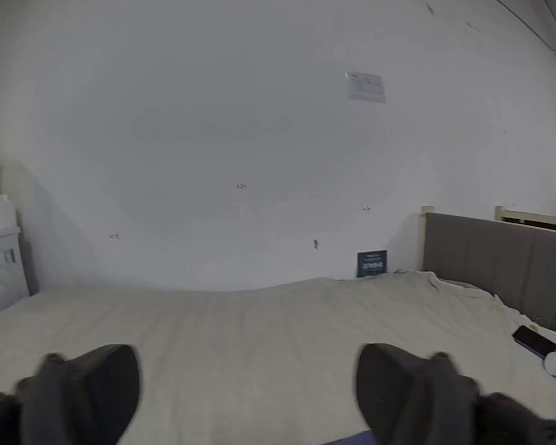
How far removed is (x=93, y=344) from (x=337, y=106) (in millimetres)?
1395

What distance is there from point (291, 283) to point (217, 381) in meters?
0.706

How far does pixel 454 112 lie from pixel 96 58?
2.111 meters

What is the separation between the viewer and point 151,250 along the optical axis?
3.520ft

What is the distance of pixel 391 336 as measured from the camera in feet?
2.083

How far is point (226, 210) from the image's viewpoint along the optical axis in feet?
3.647

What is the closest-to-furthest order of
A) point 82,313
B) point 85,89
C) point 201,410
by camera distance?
1. point 201,410
2. point 82,313
3. point 85,89

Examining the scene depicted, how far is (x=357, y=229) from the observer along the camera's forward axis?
47.92 inches

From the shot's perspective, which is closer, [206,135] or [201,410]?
[201,410]

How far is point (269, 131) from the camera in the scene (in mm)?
1109

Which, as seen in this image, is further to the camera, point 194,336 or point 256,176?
point 256,176

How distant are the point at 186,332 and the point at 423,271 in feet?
3.778

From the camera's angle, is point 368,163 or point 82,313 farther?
point 368,163

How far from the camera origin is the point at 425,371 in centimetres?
6.1

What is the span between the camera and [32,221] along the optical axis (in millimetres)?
943

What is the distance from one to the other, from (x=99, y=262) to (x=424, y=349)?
4.563ft

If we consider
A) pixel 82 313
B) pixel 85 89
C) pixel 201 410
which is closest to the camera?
pixel 201 410

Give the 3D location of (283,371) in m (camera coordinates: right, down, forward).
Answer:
(0.020, 0.347, 0.520)

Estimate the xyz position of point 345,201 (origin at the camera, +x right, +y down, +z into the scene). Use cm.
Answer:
(33.0, -10.3, 119.5)

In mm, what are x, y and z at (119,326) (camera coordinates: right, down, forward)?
(-519, 349, 672)

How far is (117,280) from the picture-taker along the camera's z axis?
105.6cm

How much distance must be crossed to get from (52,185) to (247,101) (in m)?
1.117

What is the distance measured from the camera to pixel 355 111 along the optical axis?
45.81 inches
